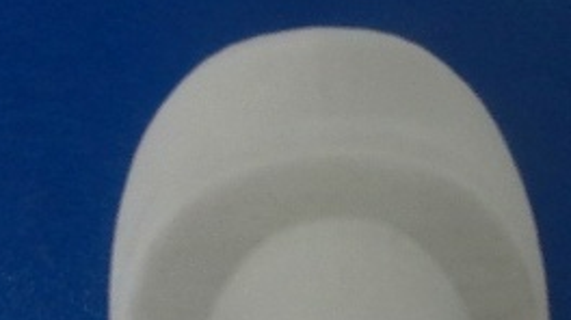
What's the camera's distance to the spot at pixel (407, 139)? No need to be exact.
Roughly 14cm from the viewpoint.
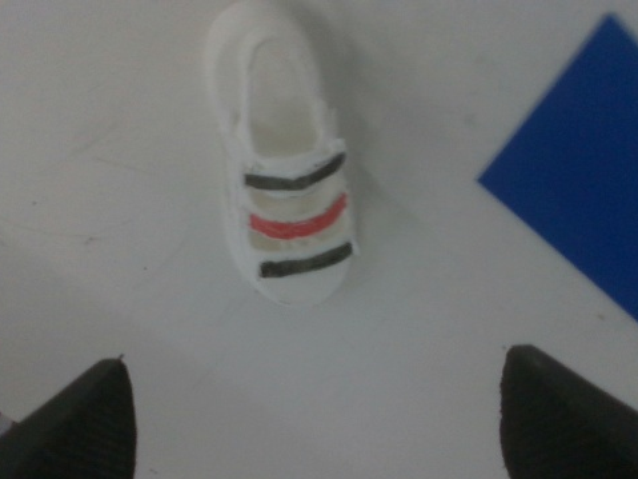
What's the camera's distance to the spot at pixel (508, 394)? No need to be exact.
Roughly 12cm from the viewpoint.
